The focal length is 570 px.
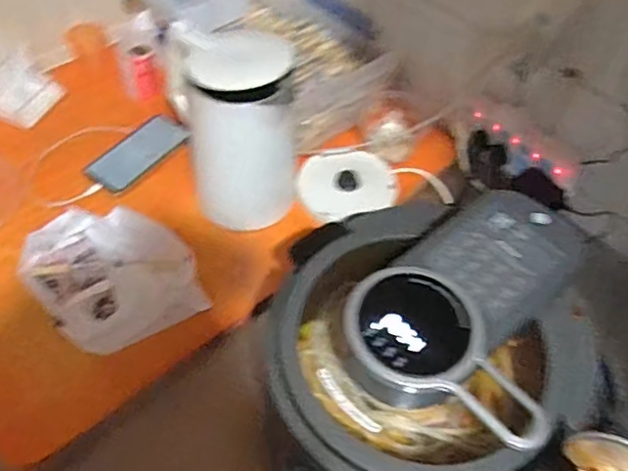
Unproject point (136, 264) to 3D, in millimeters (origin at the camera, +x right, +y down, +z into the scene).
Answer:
(-231, 38, 744)

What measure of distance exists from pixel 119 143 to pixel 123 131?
24 millimetres

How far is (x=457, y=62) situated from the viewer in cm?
91.8

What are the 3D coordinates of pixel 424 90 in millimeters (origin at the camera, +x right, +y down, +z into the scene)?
(184, -242, 955)

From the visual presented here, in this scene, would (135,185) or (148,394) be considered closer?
(148,394)

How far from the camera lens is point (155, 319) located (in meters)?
0.730

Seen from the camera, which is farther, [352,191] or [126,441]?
[352,191]

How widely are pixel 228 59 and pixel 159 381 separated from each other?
1.319 feet

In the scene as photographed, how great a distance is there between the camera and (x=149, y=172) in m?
0.890

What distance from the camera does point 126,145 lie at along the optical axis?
2.943ft

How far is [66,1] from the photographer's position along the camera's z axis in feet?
3.212

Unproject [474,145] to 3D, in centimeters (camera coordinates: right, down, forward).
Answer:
(25.4, -14.3, 90.5)

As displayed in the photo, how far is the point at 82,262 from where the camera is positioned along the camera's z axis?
2.476 feet

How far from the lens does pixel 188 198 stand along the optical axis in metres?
0.871

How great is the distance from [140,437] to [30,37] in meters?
0.684

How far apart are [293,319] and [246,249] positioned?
0.268 meters

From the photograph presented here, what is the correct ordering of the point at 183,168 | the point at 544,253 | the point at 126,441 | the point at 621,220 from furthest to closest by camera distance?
1. the point at 183,168
2. the point at 621,220
3. the point at 126,441
4. the point at 544,253

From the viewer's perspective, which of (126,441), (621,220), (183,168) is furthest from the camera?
(183,168)

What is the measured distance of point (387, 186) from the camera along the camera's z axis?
2.890 ft

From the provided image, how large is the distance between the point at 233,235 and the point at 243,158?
118 millimetres

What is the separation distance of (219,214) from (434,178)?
0.348 meters

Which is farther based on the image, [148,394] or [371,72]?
[371,72]

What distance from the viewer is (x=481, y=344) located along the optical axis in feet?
1.607
